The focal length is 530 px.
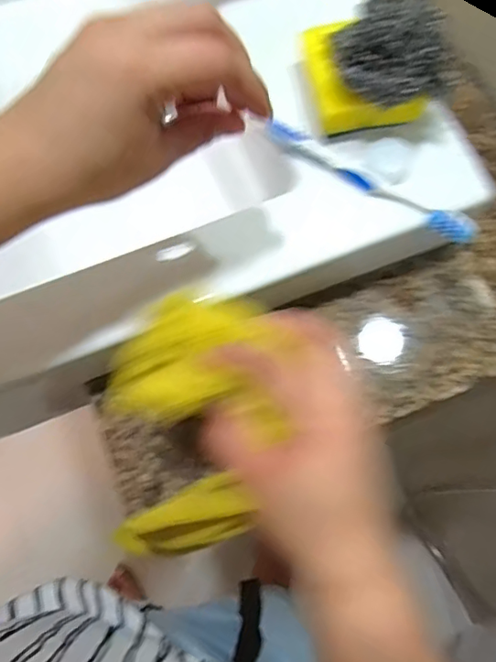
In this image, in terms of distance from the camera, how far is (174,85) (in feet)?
0.765

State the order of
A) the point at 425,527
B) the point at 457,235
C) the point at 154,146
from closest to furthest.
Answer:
the point at 154,146, the point at 457,235, the point at 425,527

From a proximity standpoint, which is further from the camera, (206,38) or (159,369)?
(159,369)

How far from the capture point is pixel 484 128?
479 mm

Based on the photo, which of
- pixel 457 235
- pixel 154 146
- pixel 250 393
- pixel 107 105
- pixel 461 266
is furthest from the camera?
pixel 461 266

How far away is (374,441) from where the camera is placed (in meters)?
0.263

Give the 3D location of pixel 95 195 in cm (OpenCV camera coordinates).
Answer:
(-7.4, -6.5, 26.1)

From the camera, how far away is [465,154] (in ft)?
1.291

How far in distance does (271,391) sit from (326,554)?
8.4cm

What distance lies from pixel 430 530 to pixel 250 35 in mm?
1026

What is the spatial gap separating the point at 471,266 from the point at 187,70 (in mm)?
298

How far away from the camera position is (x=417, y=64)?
34.0 cm

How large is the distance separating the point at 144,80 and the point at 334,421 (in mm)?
176

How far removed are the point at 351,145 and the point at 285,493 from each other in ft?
0.848

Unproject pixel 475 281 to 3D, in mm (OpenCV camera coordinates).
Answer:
(184, -40, 431)

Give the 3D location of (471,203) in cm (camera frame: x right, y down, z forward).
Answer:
(16.1, -9.1, 38.7)

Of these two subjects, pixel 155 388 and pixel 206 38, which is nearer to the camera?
pixel 206 38

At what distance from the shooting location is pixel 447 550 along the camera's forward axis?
109.1 centimetres

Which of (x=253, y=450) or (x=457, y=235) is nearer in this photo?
(x=253, y=450)

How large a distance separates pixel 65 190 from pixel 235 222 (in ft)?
0.525

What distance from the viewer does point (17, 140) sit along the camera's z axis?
236mm

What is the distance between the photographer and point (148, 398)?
294mm

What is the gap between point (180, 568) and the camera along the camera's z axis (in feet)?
3.834
